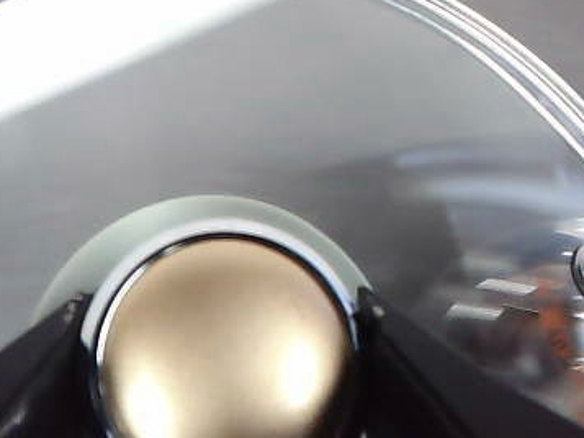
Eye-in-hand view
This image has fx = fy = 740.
Along the camera's optical axis, how much farther is the spot at pixel (252, 152) than the spot at pixel (386, 402) (inches)? Answer in JSON. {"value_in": 21.0}
Along the camera's optical axis, how much farther is the spot at pixel (226, 116) than the spot at pixel (295, 316) (inches)? Answer in JSON. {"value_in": 22.1}
Along the camera's optical axis, how much farther is the spot at pixel (485, 358) than the spot at pixel (396, 317) (inches)? Answer in JSON. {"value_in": 9.2}
What's the camera depth reading for the spot at pixel (131, 332) (inches)? Answer in JSON. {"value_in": 4.4}
The spot at pixel (226, 116) to the spot at pixel (485, 358), how far (inches)? Answer in JSON. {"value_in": 15.3}
